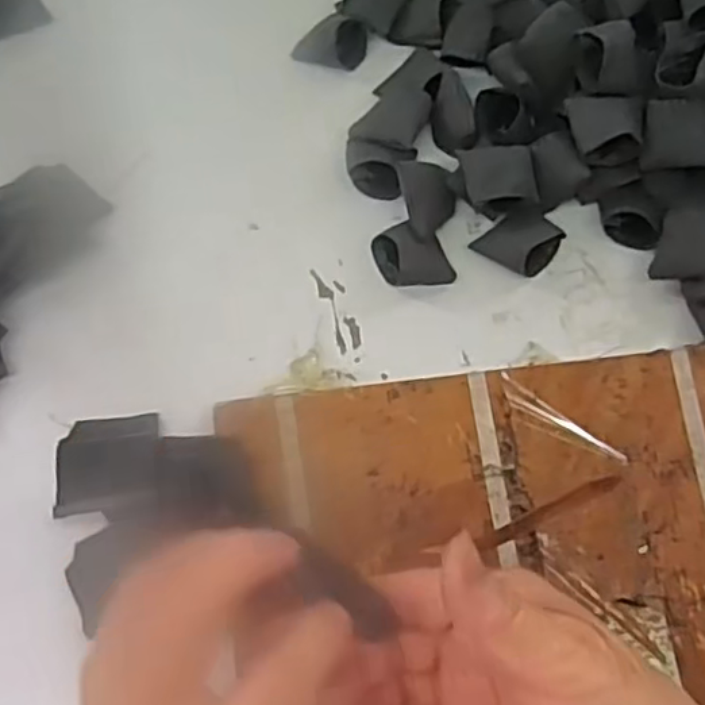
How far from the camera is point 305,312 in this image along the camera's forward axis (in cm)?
44.8

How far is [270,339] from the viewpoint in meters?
0.443

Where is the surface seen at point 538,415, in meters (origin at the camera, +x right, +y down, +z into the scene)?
(0.096, 0.032, 0.422)

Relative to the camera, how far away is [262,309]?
0.447m

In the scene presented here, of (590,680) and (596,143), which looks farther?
(596,143)

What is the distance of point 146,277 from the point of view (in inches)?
17.66

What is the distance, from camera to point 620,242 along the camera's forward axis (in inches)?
18.07

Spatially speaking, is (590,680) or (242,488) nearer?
(590,680)

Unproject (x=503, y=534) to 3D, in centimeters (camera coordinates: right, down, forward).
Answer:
(7.5, 9.0, 40.7)

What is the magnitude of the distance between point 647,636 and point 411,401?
159 mm

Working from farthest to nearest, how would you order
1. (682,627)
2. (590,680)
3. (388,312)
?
(388,312) > (682,627) > (590,680)

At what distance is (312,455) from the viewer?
0.414 metres

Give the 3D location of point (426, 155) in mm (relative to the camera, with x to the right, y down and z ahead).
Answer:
(44, -117, 478)

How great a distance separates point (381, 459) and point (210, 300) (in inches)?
5.14

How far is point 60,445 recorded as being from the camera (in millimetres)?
424

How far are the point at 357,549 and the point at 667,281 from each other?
22.5 cm

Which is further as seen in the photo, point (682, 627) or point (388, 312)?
point (388, 312)

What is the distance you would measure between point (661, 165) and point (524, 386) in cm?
13.9

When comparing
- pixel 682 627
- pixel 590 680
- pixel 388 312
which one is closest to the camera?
pixel 590 680

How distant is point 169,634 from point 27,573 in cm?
22.0

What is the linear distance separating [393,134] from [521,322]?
0.418 ft

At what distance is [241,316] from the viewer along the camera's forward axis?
1.464 feet

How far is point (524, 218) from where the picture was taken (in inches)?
17.59
